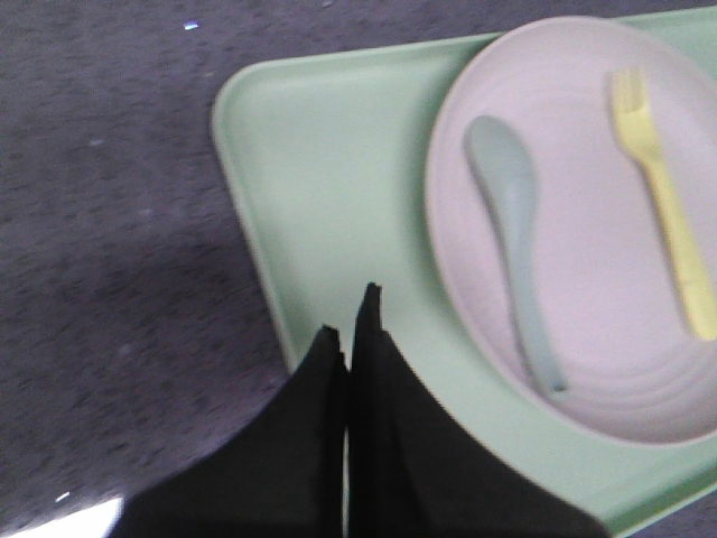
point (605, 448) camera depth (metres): 0.286
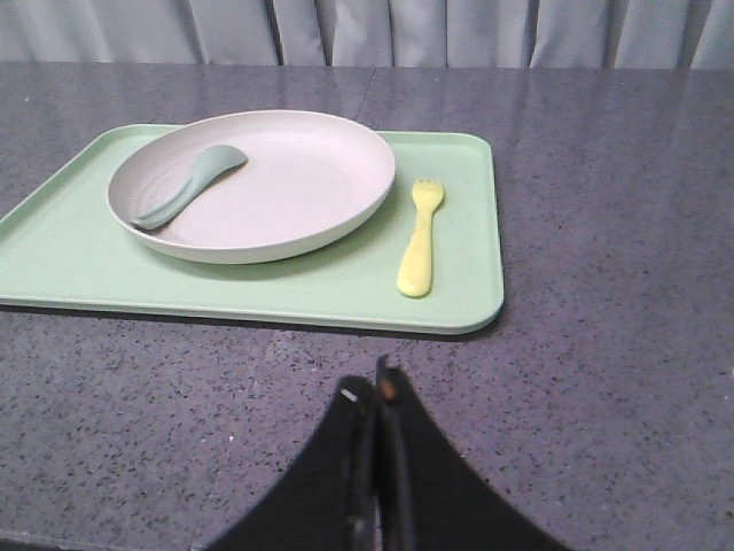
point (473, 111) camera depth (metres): 0.613
